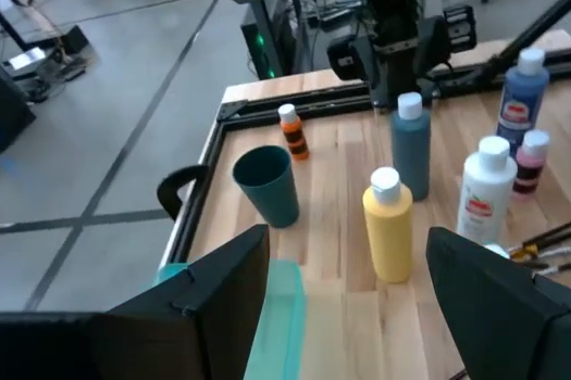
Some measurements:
**In the photo, is the dark round cup right or left of the small red bottle at pixel (531, 156)?**
left

**right or left: where does the tall yellow bottle at pixel (388, 194) have to go to get to the small red bottle at pixel (531, 156)?**
right

